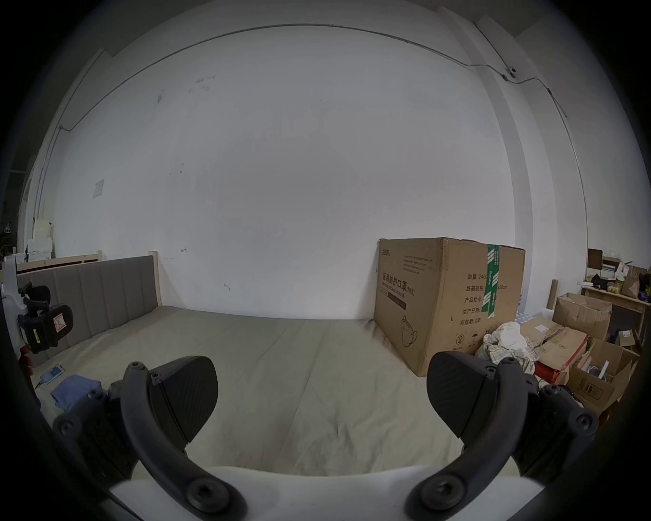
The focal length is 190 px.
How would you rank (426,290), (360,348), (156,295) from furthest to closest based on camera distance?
1. (156,295)
2. (360,348)
3. (426,290)

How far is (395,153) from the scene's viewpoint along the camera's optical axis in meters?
1.083

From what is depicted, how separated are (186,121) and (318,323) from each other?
1.743 m

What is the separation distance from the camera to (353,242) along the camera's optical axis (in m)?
1.126

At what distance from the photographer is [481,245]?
0.533 meters

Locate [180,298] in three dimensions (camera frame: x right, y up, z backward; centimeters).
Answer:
(-100.7, -25.7, -107.4)

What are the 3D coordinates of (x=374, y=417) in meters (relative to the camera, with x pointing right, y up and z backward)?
(0.131, -0.420, -0.398)

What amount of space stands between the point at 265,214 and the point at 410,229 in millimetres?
896

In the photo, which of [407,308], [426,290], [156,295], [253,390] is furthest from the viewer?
[156,295]

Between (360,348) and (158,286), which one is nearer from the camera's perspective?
(360,348)

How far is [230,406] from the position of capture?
1.284ft

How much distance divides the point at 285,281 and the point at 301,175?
0.633 m

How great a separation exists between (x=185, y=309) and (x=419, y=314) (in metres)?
1.355

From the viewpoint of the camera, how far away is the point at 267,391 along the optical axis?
483 mm

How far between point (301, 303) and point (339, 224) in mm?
518

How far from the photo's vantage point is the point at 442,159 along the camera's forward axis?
1104 millimetres

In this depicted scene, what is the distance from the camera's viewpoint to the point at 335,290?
114.6cm

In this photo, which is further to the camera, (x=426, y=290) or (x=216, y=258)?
(x=216, y=258)

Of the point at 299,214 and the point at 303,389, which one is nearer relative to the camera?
the point at 303,389

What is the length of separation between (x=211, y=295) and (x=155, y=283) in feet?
1.567

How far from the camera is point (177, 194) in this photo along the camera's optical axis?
1.011m

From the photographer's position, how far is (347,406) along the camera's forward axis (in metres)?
0.447

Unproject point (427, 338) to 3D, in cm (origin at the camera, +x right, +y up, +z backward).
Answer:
(34.8, -26.4, -56.8)
